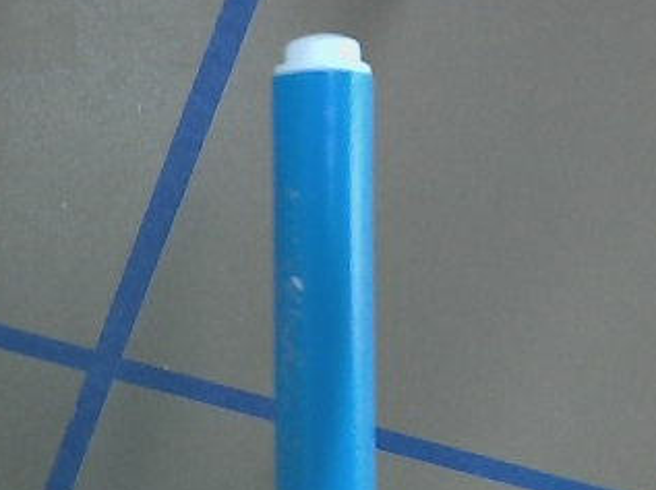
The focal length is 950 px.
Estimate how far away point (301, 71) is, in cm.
12.3
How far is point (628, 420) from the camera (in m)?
0.368
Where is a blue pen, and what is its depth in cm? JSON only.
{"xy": [325, 81], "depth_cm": 12.2}
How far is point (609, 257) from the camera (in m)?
0.339
